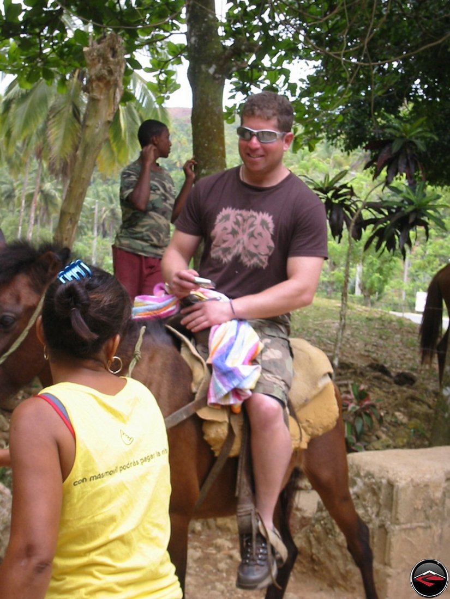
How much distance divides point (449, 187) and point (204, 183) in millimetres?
9978

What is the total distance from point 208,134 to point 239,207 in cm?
272

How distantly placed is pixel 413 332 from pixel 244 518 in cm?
1024

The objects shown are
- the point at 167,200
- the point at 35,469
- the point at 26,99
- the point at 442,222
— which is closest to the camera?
the point at 35,469

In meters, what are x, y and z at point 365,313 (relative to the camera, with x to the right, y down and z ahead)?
(3.08, 0.30, 15.12)

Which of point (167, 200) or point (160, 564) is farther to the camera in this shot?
point (167, 200)

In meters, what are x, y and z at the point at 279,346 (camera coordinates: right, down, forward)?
(0.28, 0.24, 3.60)

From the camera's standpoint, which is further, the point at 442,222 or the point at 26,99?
the point at 26,99

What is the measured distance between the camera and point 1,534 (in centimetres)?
354

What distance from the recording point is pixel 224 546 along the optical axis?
5469mm

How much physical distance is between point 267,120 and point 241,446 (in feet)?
5.35

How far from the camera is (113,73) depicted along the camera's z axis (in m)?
4.35

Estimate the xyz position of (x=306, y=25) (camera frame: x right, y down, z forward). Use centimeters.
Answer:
(79, -268, 674)

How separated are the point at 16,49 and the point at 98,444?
6.34m

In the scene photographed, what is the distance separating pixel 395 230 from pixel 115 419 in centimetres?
653

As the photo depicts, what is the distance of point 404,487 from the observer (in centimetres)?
471

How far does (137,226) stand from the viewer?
6195mm

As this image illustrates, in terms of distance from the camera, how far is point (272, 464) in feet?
11.1

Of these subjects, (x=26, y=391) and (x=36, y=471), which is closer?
(x=36, y=471)

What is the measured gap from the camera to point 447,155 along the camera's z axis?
10125 mm

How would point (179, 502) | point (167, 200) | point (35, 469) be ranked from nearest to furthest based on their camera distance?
point (35, 469) → point (179, 502) → point (167, 200)

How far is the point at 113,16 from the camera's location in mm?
6090

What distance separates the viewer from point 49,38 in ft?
21.3
